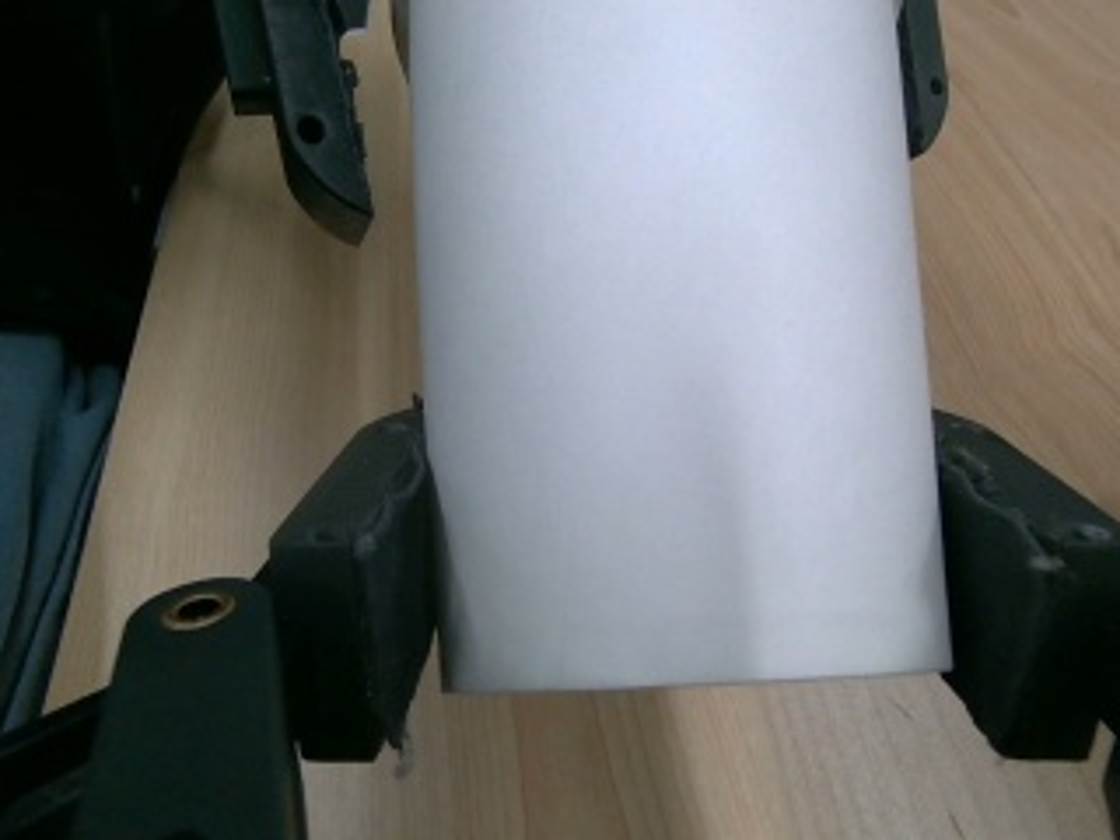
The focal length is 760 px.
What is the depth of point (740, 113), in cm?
7.5
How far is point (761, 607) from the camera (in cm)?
7.1
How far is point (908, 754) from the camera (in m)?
0.172
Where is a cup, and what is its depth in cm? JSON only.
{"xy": [670, 351], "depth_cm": 7.3}
